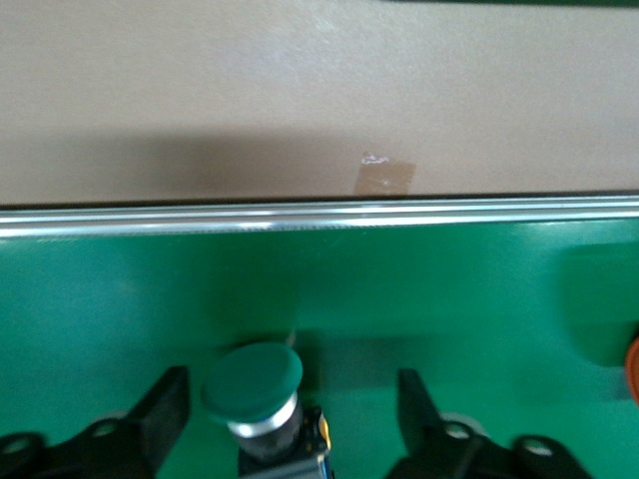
Laterally, the green button at <254, 382> lies away from the gripper tips by 0.014 m left.
The depth of the green button at <254, 382> is 0.141 m.
